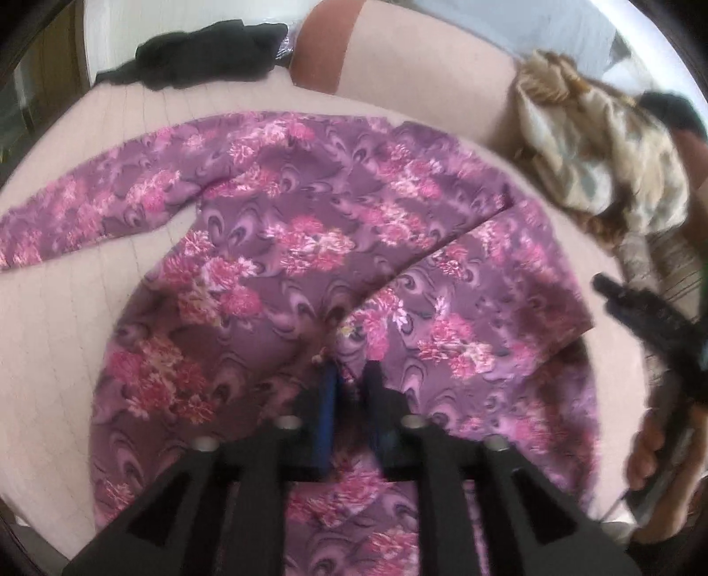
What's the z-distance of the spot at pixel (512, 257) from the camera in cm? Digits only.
23.7

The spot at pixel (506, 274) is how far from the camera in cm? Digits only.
23.0

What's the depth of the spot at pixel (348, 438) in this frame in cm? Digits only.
11.3

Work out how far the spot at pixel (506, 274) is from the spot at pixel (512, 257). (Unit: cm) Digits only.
2.4

